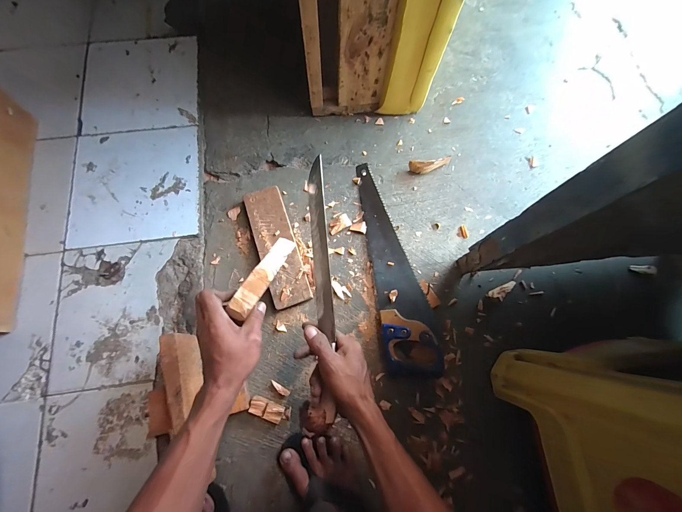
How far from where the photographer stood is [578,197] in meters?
0.34

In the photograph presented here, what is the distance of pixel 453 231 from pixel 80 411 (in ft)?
2.76

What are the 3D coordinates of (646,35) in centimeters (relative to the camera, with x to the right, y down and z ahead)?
(98.0, -70.6, 93.1)

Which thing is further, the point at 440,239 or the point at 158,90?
the point at 158,90

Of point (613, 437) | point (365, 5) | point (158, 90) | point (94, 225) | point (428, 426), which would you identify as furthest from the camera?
point (158, 90)

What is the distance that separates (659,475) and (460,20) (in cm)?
102.0

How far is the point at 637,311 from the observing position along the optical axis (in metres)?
0.60

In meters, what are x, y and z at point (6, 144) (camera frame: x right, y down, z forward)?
(-0.705, -0.234, 0.613)

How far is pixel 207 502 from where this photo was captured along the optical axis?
1.670 ft

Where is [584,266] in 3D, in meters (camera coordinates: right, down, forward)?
(0.528, 0.023, 0.630)

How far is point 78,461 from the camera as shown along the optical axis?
0.53 m

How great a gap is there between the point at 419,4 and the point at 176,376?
2.529 ft

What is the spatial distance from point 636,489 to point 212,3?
1.30 m

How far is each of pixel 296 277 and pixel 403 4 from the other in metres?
0.54

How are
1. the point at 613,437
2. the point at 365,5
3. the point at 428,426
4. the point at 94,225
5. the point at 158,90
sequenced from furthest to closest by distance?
the point at 158,90, the point at 94,225, the point at 428,426, the point at 365,5, the point at 613,437

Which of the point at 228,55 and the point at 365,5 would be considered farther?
the point at 228,55

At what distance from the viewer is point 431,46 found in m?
0.59

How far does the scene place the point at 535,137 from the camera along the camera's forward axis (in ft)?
2.40

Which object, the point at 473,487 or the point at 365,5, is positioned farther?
the point at 473,487

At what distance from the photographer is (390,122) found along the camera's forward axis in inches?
29.16

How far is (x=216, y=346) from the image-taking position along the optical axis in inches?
14.11

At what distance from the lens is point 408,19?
0.54 metres

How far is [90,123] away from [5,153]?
0.17 m
